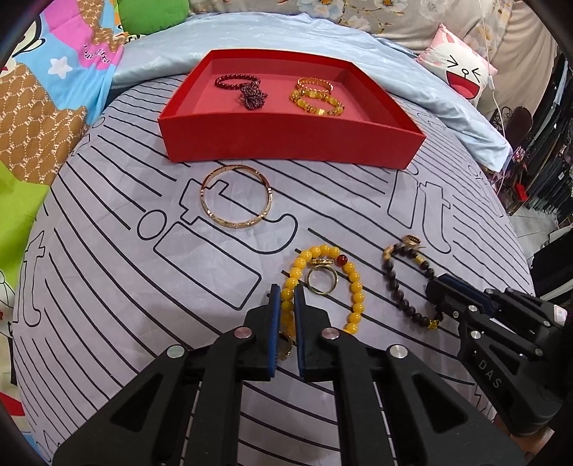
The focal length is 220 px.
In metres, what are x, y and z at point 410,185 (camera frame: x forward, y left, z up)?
(0.204, -0.132, 0.050)

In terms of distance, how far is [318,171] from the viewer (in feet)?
0.62

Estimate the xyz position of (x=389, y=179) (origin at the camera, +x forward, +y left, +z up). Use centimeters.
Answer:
(20.2, -10.5, 5.4)

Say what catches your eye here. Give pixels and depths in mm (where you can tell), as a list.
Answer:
- small gold hoop [284, 344]
- gold ring [321, 283]
- thin gold bangle [236, 200]
- red tray [286, 140]: 169 mm
- yellow bead bracelet [354, 286]

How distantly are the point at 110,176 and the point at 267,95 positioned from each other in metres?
0.21

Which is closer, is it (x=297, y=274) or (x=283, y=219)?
(x=297, y=274)

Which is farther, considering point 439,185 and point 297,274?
point 439,185

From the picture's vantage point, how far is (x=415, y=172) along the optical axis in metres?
0.22

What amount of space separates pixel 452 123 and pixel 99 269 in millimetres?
687

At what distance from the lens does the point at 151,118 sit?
21.0cm

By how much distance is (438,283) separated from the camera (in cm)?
13.5

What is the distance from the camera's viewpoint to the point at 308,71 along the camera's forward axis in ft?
0.99

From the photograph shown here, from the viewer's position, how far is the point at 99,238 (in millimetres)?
129

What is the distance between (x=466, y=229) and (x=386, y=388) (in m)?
0.22

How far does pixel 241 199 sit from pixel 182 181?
0.183 ft

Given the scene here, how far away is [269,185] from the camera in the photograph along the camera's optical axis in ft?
0.57

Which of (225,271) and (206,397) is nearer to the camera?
(206,397)

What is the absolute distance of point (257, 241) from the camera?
150 mm
